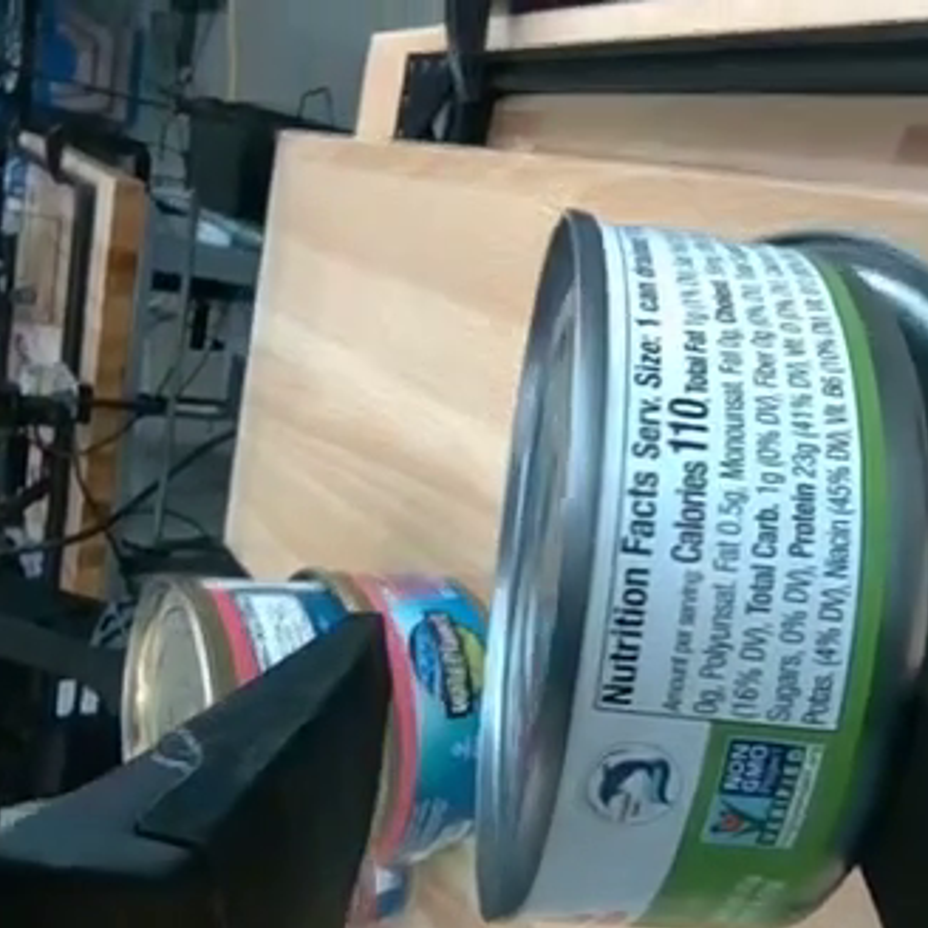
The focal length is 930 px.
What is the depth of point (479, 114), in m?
0.52
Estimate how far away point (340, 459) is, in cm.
35.0
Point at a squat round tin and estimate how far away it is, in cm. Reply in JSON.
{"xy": [708, 609], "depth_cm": 8.0}
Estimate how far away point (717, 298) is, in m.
0.09
